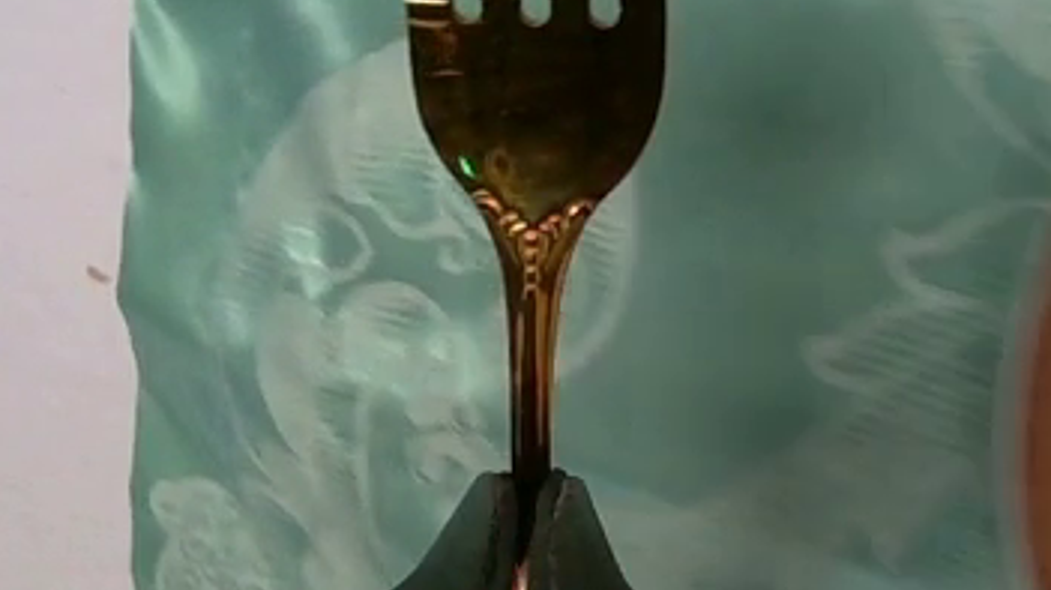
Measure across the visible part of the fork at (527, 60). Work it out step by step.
Real size ~ 2.5 cm
Opposite edges: (414, 70), (662, 49)
Size in the image = sqrt((662 - 414)**2 + (70 - 49)**2) = 249 px
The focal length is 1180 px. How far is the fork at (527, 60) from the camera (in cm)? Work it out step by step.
Depth = focal length * real size / size in the image = 1180 * 2.5 / 249 = 11.8 cm
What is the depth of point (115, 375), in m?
0.290
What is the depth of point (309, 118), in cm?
23.9
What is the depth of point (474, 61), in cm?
12.0
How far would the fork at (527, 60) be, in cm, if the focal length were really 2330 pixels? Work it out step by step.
Depth = focal length * real size / size in the image = 2330 * 2.5 / 249 = 23.4 cm
